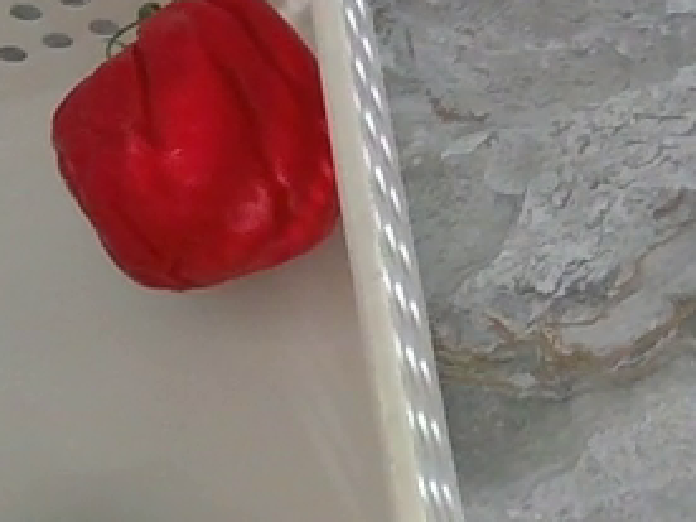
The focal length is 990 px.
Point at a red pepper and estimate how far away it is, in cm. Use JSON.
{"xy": [192, 139], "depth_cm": 20.9}
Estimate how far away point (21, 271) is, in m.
0.287
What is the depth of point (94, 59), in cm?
29.7
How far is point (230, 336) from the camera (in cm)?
26.7
